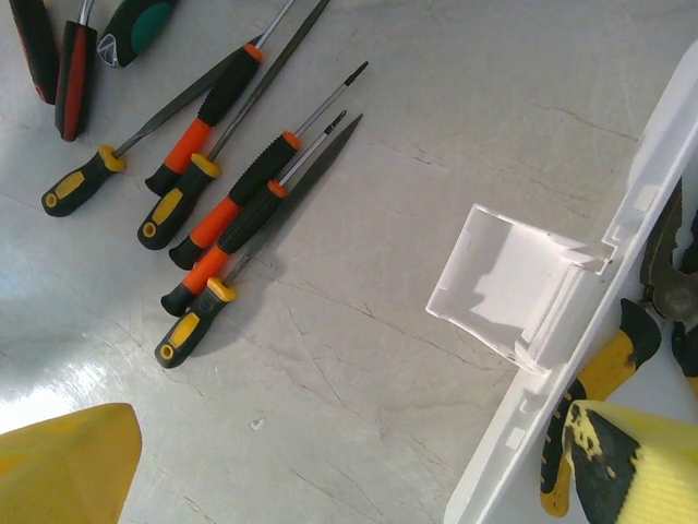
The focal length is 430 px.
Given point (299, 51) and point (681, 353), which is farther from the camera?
point (299, 51)

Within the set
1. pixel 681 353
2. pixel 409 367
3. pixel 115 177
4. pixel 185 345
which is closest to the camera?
pixel 681 353

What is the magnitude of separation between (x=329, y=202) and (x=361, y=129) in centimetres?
4.0

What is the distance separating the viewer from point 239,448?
0.803 ft

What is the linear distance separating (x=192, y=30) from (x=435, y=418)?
0.811 ft

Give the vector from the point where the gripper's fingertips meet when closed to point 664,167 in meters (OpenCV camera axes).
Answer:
(0.088, -0.062, 0.025)

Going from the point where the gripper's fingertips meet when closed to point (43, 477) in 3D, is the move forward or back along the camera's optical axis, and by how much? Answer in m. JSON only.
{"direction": "back", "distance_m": 0.027}

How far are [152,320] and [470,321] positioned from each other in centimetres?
18.8

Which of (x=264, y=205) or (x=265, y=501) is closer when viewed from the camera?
(x=264, y=205)

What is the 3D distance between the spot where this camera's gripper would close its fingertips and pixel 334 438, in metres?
0.146

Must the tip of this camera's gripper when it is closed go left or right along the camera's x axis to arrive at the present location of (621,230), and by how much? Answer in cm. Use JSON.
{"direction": "right", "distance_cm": 7.8}

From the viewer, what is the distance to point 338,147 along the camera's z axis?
0.216m

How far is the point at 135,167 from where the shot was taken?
256 millimetres

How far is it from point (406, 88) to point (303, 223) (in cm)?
8.3

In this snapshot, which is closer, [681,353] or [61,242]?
[681,353]

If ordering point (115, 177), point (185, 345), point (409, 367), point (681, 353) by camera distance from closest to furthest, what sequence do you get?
point (681, 353), point (409, 367), point (185, 345), point (115, 177)

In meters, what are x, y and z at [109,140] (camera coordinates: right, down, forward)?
(-0.144, -0.076, 0.261)

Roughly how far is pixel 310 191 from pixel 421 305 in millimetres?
81

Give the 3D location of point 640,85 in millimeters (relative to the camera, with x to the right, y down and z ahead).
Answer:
(124, -74, 177)

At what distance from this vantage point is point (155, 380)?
260 millimetres

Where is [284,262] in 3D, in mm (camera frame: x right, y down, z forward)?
(-32, 0, 230)

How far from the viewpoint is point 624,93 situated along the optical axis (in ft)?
0.587

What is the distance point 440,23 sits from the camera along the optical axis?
200 mm

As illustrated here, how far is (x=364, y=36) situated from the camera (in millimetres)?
211

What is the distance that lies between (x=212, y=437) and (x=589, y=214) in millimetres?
231

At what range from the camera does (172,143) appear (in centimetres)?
24.7

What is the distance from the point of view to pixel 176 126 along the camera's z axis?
9.69 inches
